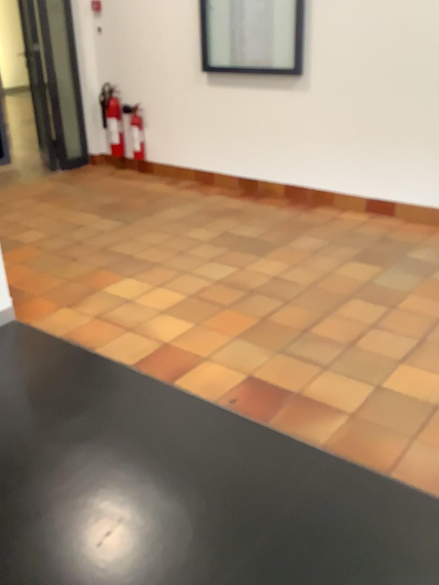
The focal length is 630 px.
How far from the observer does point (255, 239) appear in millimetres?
4330

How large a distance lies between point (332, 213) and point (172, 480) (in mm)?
3125

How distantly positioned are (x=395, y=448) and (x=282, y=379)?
23.7 inches

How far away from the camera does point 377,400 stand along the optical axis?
2571 mm

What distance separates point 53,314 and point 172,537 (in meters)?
1.71

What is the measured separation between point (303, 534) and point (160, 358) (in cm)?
120

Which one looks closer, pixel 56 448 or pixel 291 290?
pixel 56 448

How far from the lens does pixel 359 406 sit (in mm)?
2538

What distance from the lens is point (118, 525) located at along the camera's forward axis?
198cm

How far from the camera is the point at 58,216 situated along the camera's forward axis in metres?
4.81

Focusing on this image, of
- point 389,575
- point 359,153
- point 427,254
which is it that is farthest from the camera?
point 359,153

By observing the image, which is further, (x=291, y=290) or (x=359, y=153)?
(x=359, y=153)

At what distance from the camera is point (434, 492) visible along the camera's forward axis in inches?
81.7

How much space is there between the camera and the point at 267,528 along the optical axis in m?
1.95

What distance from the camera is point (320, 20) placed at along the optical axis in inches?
181

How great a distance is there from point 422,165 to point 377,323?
1.84 m

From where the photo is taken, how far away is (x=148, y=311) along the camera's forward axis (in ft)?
11.0

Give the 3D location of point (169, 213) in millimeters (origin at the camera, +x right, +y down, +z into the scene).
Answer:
(-392, -617, 4878)

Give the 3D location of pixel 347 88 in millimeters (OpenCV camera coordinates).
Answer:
(951, -1516, 4649)

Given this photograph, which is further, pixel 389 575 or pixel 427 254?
pixel 427 254

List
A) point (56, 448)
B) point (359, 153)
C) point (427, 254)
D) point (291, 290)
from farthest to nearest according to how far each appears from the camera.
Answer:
point (359, 153), point (427, 254), point (291, 290), point (56, 448)

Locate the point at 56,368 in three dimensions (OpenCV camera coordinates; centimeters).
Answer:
(-74, 34, 285)

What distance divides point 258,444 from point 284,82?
3466 mm
